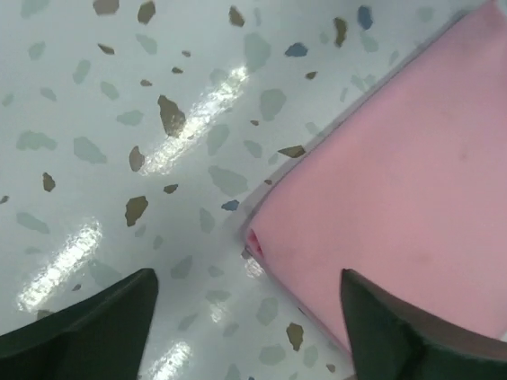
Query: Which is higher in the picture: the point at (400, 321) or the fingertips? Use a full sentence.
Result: The fingertips are higher in the picture.
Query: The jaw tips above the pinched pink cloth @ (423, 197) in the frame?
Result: No.
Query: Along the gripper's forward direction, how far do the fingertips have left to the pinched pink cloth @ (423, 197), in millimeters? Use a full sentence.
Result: For the fingertips to be even with the pinched pink cloth @ (423, 197), the arm must advance 105 millimetres.
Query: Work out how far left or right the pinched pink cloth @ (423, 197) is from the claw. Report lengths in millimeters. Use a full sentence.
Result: Measured left/right from the fingertips, the pinched pink cloth @ (423, 197) sits 127 millimetres right.
